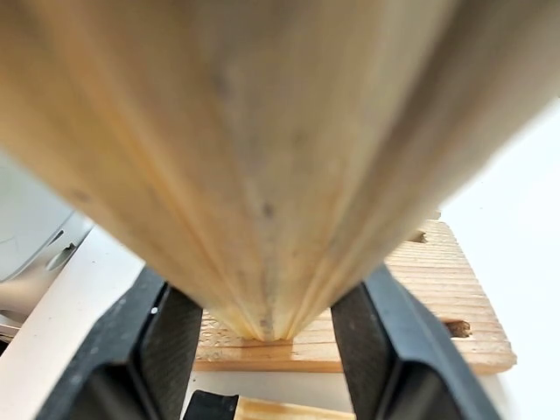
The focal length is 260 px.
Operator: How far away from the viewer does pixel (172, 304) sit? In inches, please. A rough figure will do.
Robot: ~3 in.
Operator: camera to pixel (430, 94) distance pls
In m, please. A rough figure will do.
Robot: ~0.03 m.
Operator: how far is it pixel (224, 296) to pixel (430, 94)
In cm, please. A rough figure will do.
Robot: ~6 cm.
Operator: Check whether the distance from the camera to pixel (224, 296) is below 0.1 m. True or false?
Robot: True.
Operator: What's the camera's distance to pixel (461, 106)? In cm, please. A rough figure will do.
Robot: ~3 cm.
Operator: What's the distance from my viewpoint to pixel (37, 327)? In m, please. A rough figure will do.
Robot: ~0.18 m.
